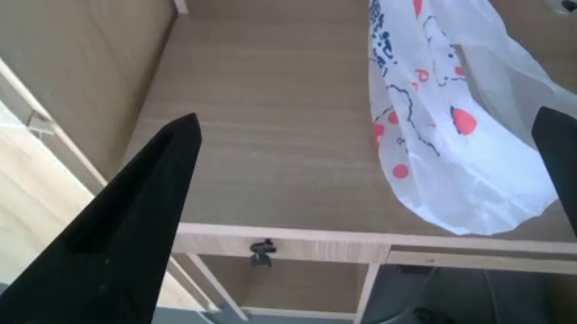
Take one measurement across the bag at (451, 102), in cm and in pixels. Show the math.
Physical size: about 28.9 cm
Edges: (369, 9), (545, 208)
Size in pixels = sqrt((545 - 369)^2 + (208 - 9)^2) = 266 px
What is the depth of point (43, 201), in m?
0.545
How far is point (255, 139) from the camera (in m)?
0.515
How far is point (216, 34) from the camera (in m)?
0.617
